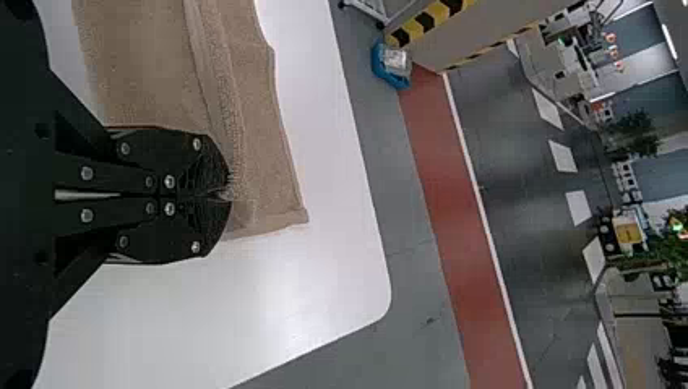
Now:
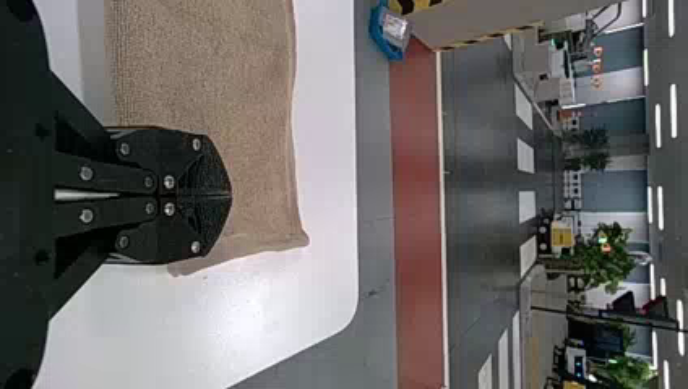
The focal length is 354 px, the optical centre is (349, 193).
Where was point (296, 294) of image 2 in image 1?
[321, 288]
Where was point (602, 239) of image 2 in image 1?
[677, 226]
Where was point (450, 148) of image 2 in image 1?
[479, 164]
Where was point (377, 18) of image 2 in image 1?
[377, 56]
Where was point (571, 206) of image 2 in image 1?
[631, 199]
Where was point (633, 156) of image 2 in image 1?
[685, 132]
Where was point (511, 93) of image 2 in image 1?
[531, 98]
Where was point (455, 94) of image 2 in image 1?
[471, 110]
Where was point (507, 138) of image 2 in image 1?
[537, 143]
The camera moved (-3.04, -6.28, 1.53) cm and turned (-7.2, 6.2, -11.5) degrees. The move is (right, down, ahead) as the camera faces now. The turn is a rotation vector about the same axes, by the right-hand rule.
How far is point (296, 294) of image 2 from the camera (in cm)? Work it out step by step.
Same point in image 1: (321, 288)
Lens distortion: small
Without the rotation = (321, 288) rotated by (7.2, -6.2, 11.5) degrees = (269, 232)
Shift in y = 232 - 294 = -62 px
Pixels from centre = 232 - 193 = 39 px
Depth = (focal length * move down - pixels from centre * move ahead) / shift = (354 * (-6.28) - 39 * 1.53) / (-62) = (-2223.12 - 59.67) / (-62) = -2282.79 / (-62) = 36.8 cm
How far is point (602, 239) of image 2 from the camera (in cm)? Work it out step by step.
Same point in image 1: (677, 226)
Lens distortion: small
Without the rotation = (677, 226) rotated by (7.2, -6.2, 11.5) degrees = (601, 236)
Shift in y = 236 - 239 = -3 px, too small to triangulate
Estimated depth ≈ 822.2 cm
